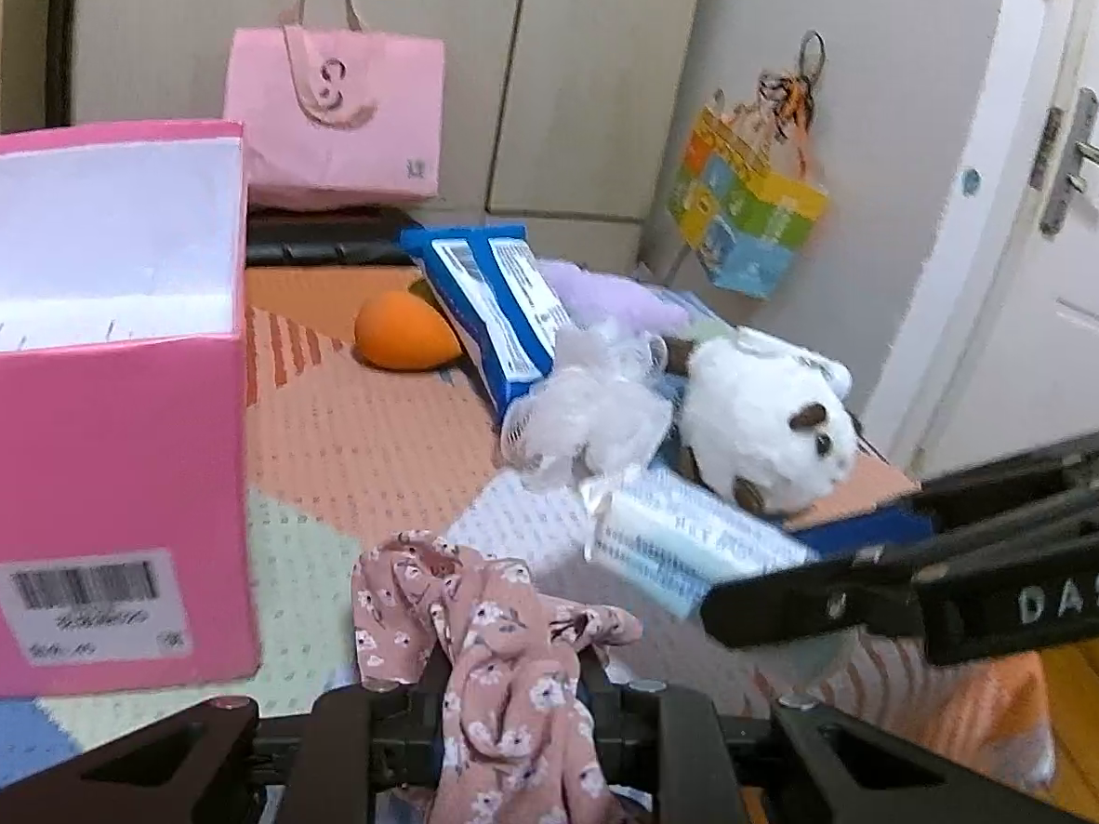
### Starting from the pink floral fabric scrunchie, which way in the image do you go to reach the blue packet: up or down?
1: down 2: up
2

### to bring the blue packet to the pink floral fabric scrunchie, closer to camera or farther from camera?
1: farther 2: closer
2

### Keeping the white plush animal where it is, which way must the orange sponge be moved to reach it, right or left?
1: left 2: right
2

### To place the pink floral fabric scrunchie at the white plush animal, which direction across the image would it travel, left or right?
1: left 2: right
2

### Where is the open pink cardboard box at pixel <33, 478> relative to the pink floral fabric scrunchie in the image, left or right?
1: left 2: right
1

